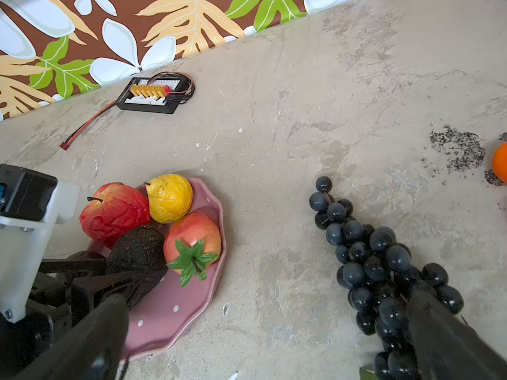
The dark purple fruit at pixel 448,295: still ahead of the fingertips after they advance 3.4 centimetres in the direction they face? Yes.
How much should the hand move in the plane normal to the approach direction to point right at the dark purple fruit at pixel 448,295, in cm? 13.0 centimetres to the right and 8.7 centimetres down.
